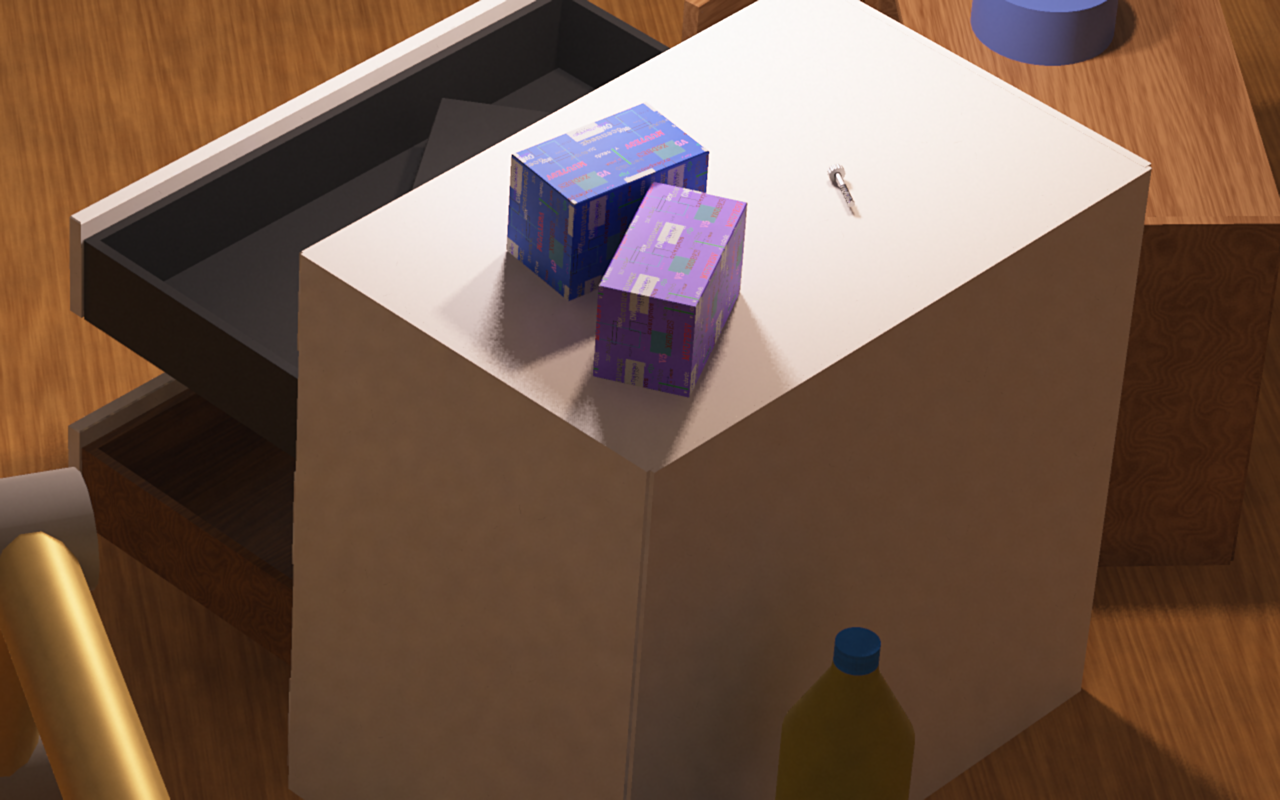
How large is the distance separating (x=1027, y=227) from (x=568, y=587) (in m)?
0.404

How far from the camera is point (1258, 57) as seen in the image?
478.1 centimetres

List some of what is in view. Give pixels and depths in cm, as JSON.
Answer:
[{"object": "box", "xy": [593, 192], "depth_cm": 363.1}]

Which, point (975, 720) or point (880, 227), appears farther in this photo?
point (975, 720)

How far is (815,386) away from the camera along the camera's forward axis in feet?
11.900

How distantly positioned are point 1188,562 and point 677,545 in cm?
74.7

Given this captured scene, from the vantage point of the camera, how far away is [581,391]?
3592 mm

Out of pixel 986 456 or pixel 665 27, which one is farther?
pixel 665 27

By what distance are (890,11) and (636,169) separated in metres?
0.808

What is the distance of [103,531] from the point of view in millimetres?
4026

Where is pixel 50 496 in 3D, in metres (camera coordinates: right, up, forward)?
(-0.374, -0.061, 3.575)

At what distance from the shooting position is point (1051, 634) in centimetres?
403.3

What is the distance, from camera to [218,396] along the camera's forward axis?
385.1 cm

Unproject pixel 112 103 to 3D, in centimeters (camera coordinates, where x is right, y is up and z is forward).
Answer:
(-43.3, 24.4, 463.2)

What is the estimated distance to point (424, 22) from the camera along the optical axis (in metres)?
4.752

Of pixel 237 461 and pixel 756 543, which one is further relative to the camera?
pixel 237 461

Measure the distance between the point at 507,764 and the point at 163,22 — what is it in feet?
3.782

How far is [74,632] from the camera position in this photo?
3504 millimetres
